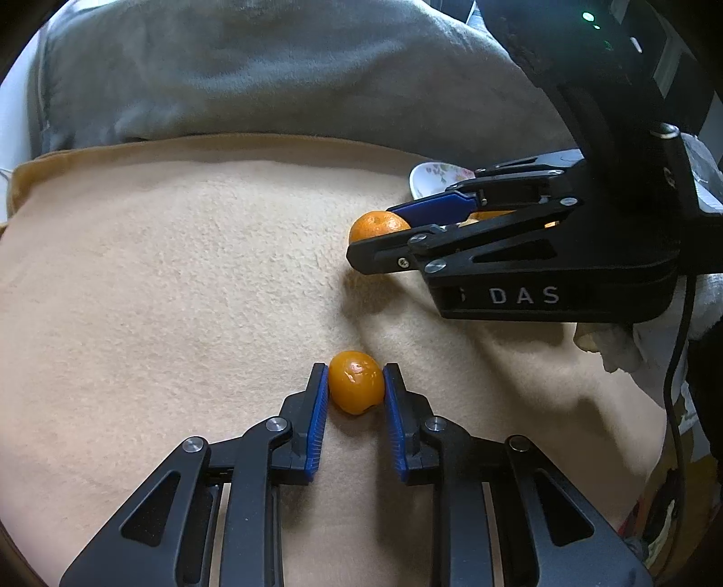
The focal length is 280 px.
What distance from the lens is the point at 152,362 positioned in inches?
4.16

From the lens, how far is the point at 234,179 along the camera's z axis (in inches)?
7.64

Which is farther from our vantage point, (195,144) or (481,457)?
(195,144)

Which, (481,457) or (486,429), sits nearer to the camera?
(481,457)

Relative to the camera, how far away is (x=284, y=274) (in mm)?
157

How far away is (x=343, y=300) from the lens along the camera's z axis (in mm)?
158

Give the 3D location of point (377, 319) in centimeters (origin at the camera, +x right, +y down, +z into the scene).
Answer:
(1.2, 1.1, 15.6)

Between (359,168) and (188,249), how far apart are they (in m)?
0.173

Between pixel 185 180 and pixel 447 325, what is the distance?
22.7cm

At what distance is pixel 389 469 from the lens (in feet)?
0.354

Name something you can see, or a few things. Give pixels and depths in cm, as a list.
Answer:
- beige blanket (180, 294): 13.1 cm
- small kumquat (355, 387): 10.8 cm

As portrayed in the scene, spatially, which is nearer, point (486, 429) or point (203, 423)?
point (203, 423)

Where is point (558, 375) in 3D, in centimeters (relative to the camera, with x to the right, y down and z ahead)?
(15.6, 5.7, 16.6)

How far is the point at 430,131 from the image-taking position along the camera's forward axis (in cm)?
24.8

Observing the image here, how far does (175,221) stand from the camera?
0.156 metres

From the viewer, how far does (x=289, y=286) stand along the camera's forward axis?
0.153 m

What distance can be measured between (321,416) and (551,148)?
0.429m

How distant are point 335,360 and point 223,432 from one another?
0.060 m
